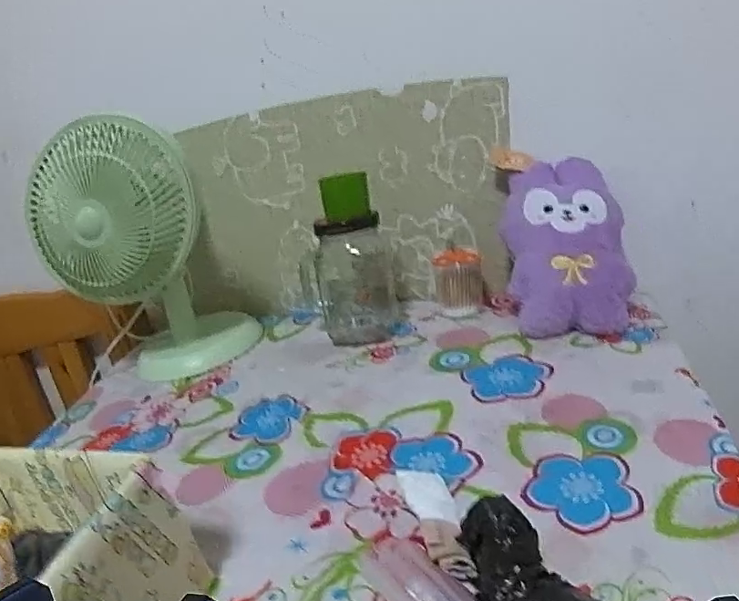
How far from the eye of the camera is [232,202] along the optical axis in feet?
2.52

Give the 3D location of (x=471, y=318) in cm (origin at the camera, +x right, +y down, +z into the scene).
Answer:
(11.9, 2.1, 65.3)

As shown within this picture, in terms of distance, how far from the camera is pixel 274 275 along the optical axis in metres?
0.79

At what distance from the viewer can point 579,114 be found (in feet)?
2.08

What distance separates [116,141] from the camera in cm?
52.9

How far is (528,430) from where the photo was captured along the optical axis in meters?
0.41

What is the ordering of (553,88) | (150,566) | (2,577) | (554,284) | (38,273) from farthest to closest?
(38,273)
(553,88)
(554,284)
(2,577)
(150,566)

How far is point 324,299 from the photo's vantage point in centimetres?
62.3

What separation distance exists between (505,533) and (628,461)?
0.519 feet

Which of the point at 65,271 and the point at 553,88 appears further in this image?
the point at 553,88

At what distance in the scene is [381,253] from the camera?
2.032 ft

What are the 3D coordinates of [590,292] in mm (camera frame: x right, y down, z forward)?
(225, -15, 551)

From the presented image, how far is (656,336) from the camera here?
1.767 ft

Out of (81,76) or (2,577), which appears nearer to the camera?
(2,577)

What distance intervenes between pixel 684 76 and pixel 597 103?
121 millimetres

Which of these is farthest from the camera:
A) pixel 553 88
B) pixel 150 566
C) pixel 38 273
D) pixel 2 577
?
pixel 38 273

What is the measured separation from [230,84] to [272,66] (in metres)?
0.06

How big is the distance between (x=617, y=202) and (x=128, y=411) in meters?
0.63

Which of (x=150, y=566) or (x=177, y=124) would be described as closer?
(x=150, y=566)

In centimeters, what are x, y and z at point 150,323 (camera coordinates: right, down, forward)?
(-35.1, 2.1, 85.6)

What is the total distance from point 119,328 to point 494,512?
2.377 feet

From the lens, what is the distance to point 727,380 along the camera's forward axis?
0.69 m

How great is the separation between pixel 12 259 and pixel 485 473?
0.91 metres
